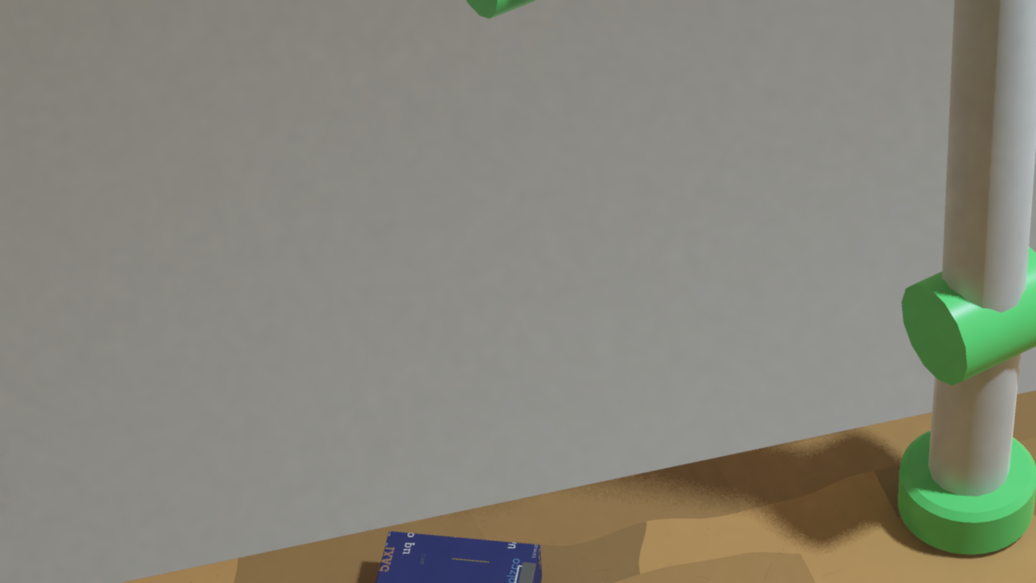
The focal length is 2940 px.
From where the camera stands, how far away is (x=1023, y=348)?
62.85 inches

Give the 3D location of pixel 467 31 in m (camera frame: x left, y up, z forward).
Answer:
(0.058, 0.300, 3.396)

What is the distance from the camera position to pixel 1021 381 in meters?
2.943

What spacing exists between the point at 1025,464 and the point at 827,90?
1633 millimetres

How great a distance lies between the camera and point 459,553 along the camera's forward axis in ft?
5.472

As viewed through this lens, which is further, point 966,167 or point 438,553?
point 438,553

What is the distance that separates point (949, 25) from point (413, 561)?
6.048 feet

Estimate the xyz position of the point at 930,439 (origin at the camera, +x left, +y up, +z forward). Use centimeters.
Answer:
(-23.5, -8.5, 167.7)

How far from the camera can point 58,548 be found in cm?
283.8

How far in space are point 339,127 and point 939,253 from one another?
0.685 metres

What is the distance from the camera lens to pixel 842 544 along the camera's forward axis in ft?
5.568

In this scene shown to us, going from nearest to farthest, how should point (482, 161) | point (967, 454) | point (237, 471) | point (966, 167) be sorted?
point (966, 167)
point (967, 454)
point (237, 471)
point (482, 161)

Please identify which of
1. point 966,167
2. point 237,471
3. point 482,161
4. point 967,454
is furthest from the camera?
point 482,161

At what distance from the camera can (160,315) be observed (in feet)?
10.074

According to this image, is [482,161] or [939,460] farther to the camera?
[482,161]

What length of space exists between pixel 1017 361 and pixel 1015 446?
0.098m

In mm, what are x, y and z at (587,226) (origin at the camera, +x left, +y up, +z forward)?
(-74, 70, 3142)

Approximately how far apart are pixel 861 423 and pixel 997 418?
50.44 inches

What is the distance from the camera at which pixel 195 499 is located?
9.439 ft

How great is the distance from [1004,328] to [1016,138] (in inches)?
4.93

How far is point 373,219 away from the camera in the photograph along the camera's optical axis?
3165 millimetres

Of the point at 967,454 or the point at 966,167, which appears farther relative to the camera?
the point at 967,454

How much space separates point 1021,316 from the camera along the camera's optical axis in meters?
1.581
